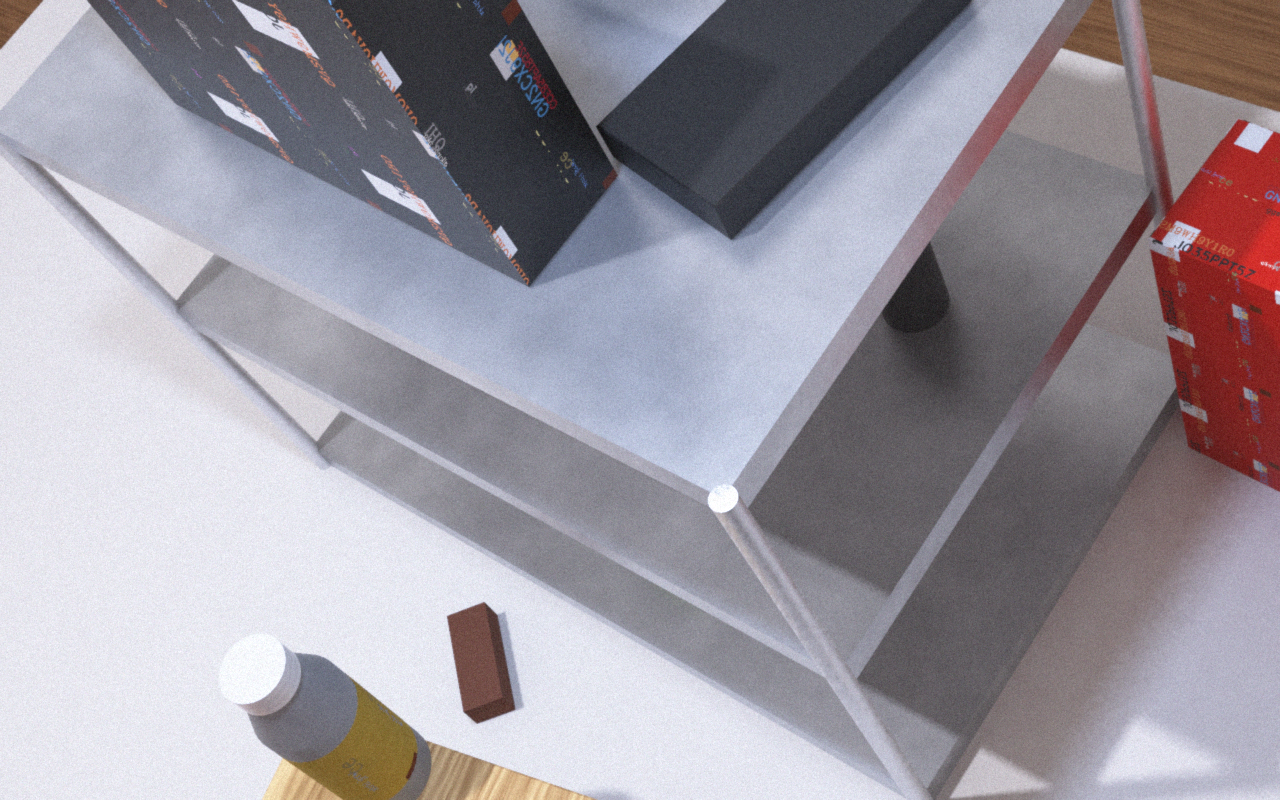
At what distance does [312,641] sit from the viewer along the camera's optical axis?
1032 mm

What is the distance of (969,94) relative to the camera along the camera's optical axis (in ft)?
2.14

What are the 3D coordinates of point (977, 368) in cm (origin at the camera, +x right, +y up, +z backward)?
(14.2, 1.3, -77.5)

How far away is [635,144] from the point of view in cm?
66.5

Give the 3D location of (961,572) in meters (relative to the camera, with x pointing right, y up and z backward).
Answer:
(0.158, -0.085, -0.900)

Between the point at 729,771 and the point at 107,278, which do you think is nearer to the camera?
the point at 729,771

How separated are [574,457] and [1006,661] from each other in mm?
231

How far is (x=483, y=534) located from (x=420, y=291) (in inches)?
13.20

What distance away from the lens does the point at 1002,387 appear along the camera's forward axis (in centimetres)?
76.6

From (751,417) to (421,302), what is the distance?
0.484 ft

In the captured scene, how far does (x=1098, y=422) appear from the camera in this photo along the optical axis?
0.92m

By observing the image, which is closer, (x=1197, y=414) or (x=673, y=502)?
(x=673, y=502)

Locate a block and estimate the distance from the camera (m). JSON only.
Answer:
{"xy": [480, 663], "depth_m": 0.966}

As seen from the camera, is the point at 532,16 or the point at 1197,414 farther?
the point at 1197,414

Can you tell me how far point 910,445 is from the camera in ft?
2.52

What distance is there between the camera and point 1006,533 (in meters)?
0.90

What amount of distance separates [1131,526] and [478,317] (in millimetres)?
387

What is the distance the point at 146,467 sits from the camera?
1140 mm
